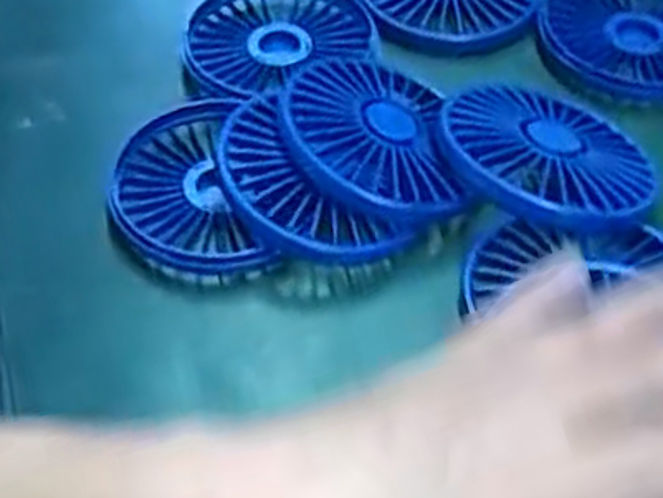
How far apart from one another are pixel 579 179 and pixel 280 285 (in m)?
0.12

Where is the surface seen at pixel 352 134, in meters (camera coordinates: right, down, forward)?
(0.009, -0.045, 0.419)

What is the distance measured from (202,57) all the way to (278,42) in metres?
0.04

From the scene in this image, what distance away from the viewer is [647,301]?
30.4 cm

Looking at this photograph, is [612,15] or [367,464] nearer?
[367,464]

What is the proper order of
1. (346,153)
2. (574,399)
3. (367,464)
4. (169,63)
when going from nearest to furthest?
(367,464) < (574,399) < (346,153) < (169,63)

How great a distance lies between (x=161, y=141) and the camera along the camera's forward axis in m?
0.44

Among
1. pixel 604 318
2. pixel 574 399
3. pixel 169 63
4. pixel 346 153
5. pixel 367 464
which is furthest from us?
pixel 169 63

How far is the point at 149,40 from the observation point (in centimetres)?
48.4

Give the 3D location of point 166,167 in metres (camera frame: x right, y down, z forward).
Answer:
(-0.069, -0.034, 0.435)

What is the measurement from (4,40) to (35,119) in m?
0.07

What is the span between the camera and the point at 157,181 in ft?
1.41

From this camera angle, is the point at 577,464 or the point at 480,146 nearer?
the point at 577,464

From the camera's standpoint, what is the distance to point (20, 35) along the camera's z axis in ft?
1.64

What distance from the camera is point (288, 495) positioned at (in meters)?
0.24

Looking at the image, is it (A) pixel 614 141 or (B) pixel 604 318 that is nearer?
(B) pixel 604 318

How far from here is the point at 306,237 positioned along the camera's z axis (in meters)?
0.39

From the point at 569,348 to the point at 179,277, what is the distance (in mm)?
169

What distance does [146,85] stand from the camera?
46.6 centimetres

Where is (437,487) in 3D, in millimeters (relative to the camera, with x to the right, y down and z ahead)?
(24, 53, 242)

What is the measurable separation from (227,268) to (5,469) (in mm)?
145

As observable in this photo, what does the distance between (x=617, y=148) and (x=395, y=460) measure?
230 millimetres

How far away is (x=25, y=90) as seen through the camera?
18.31 inches
